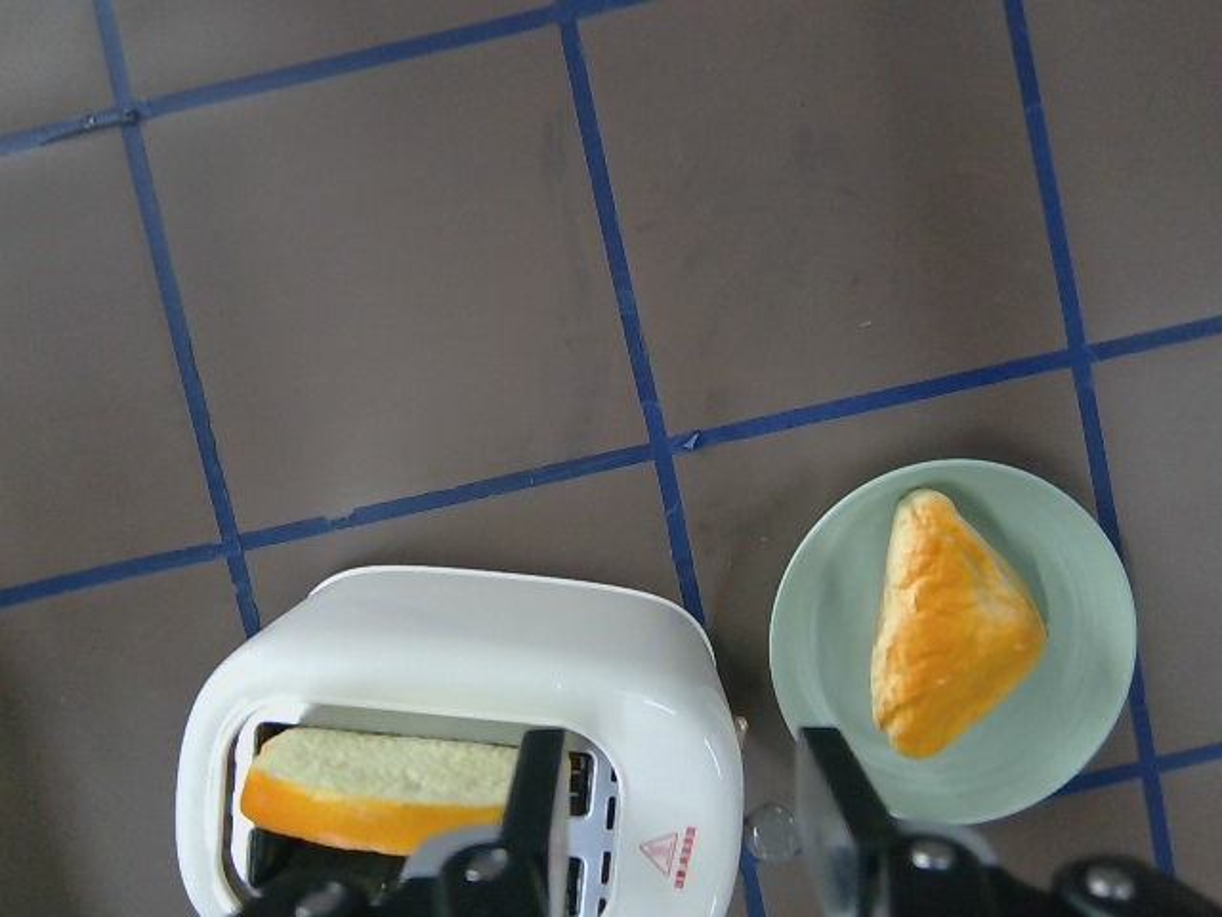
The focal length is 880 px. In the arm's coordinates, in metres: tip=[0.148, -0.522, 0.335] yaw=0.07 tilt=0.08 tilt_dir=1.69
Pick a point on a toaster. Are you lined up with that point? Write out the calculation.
Toaster: pixel (396, 650)
Where the gripper would land: (642, 551)
Offset right in the picture ≈ -0.102 m
Offset up in the picture ≈ -0.019 m
Picture right, in the arm's axes = (cos(yaw), sin(yaw)) = (cos(0.07), sin(0.07)) = (0.998, 0.070)
Picture up, in the arm's axes = (-sin(yaw), cos(yaw)) = (-0.070, 0.998)
Move = offset right × picture right + offset up × picture up = -0.102 × (0.998, 0.070) + (-0.019) × (-0.070, 0.998) = (-0.100, -0.026) m
Target = tip + move = (0.148, -0.522) + (-0.100, -0.026) = (0.048, -0.548) m
Length of the move = √((-0.100)² + (-0.026)²) = 0.103 m
Lined up (within 0.02 m)? 0.103 ≥ 0.02, so no
